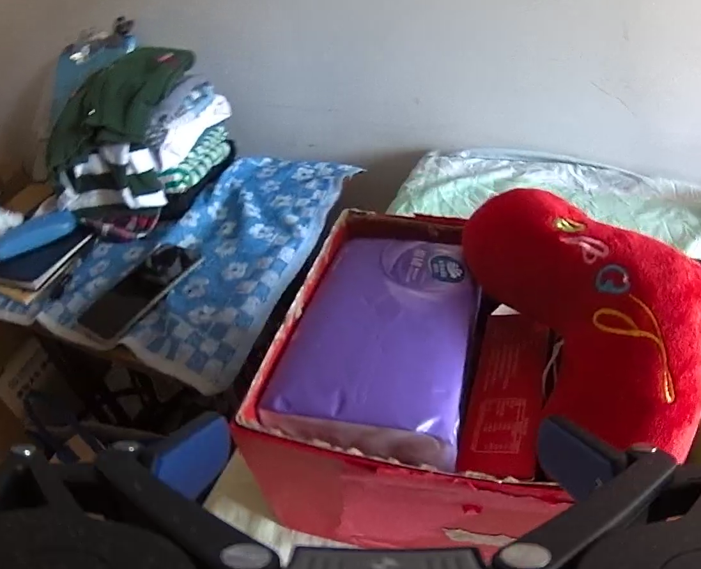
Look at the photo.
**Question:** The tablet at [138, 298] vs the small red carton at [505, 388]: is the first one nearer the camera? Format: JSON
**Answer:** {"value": false}

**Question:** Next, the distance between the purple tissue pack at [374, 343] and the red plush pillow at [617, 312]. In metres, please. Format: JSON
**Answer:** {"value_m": 0.132}

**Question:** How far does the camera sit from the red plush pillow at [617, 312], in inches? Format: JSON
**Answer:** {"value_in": 8.6}

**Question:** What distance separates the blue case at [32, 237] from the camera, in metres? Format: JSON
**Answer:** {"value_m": 0.639}

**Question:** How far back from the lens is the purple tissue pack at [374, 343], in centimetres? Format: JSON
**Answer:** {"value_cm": 25.6}

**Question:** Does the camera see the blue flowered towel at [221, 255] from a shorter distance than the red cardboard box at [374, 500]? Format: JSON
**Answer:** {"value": false}

